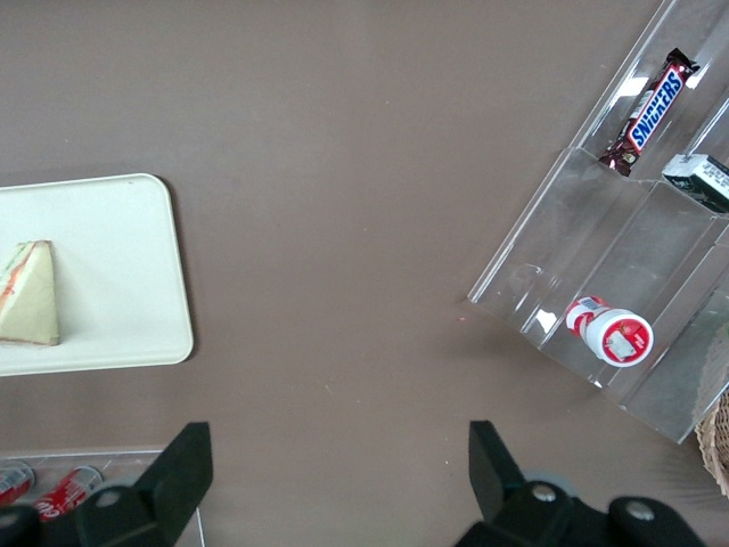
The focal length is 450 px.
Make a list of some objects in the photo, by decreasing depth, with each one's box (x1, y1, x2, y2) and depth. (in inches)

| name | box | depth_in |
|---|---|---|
| white rectangular tray | [0, 174, 194, 376] | 24.3 |
| white and red bottle | [565, 296, 654, 367] | 15.4 |

